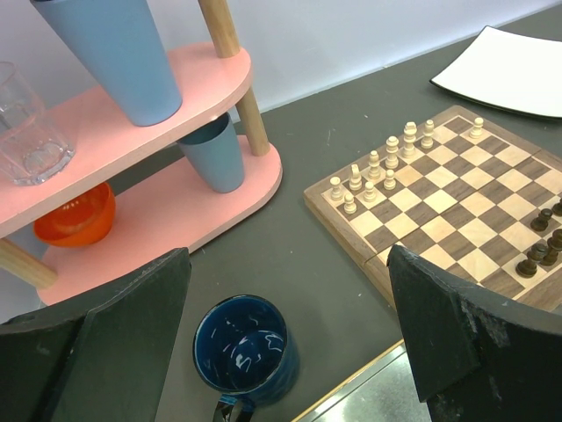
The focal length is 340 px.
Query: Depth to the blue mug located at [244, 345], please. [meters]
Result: 0.372 m
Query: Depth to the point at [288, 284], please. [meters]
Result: 0.428 m
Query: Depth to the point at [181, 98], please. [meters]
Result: 0.371 m
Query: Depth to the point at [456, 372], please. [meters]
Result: 0.088 m
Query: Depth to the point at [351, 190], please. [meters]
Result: 0.468 m
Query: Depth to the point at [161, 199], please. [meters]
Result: 0.532 m
